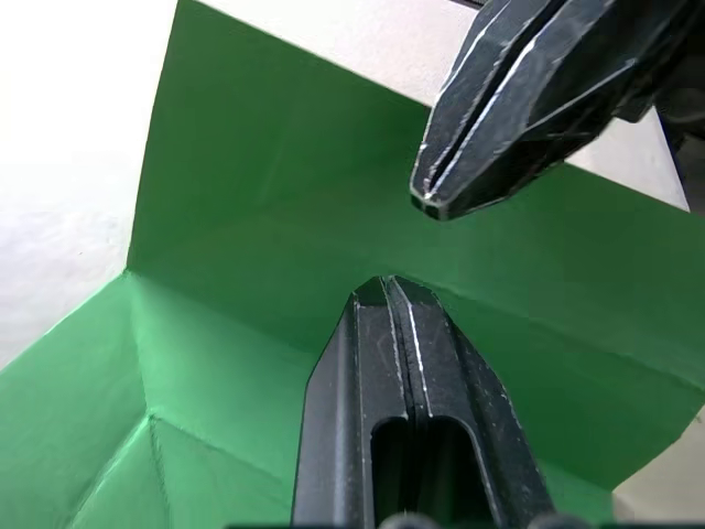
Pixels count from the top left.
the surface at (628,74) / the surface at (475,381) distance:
0.064 m
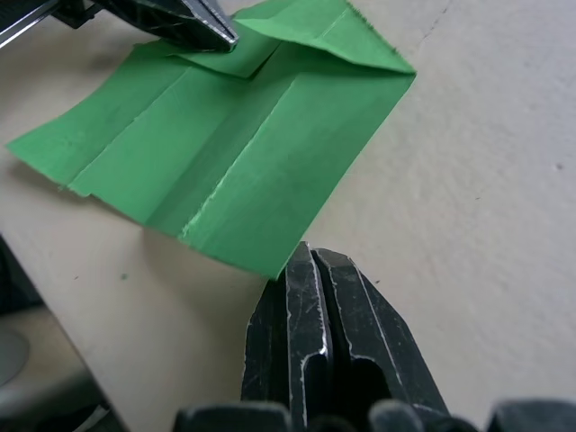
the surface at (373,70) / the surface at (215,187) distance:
0.073 m
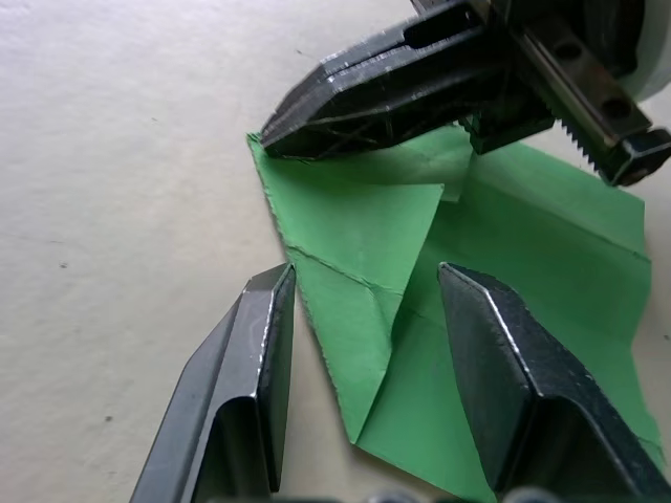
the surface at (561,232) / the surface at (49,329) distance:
0.169 m
